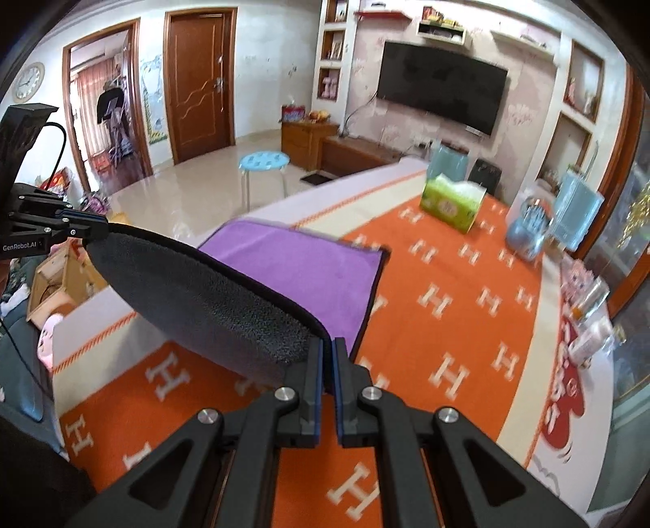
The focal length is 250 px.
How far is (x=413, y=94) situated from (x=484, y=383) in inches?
88.34

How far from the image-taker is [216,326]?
155 mm

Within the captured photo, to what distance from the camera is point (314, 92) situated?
219.2 centimetres

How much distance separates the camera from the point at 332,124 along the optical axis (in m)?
2.128

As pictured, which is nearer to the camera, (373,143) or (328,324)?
(328,324)

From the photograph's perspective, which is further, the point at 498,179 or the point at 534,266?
the point at 498,179

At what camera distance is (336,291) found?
1.107 ft

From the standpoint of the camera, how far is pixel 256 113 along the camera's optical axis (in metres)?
2.916

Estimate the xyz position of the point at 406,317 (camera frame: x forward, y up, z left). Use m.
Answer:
(0.324, -0.051, -0.110)

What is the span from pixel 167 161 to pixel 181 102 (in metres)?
0.799

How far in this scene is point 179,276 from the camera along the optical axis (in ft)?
0.515

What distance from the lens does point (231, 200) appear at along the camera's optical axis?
75.38 inches

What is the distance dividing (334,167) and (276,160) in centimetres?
104.5

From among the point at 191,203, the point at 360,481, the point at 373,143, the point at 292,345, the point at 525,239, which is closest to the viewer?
the point at 292,345

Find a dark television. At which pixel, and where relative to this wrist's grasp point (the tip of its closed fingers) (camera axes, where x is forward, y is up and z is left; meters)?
(443, 87), offset (1.251, 1.572, -0.941)

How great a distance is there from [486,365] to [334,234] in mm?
325

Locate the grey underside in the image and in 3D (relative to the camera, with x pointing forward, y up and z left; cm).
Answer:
[211, 301], at (15.1, -1.4, 7.5)

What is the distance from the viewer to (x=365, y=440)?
0.066m

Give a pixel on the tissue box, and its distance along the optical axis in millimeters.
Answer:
[453, 203], 477 millimeters

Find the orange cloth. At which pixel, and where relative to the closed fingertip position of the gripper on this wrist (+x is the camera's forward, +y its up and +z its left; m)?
(447,317), offset (0.200, -0.019, -0.176)

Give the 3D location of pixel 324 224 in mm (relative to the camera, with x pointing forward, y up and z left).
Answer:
(449, 100, 2)
